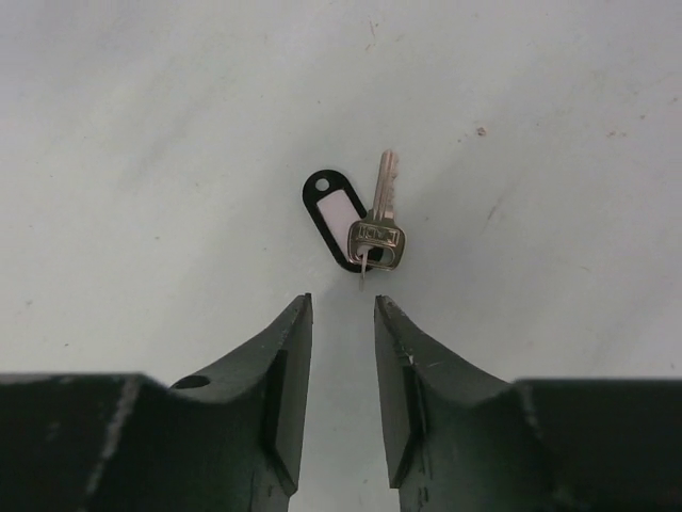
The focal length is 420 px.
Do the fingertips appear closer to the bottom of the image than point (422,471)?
no
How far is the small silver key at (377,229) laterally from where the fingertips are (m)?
right: 0.015 metres
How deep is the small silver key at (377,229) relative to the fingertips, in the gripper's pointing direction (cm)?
4.1 centimetres
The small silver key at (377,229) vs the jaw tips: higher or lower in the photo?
higher
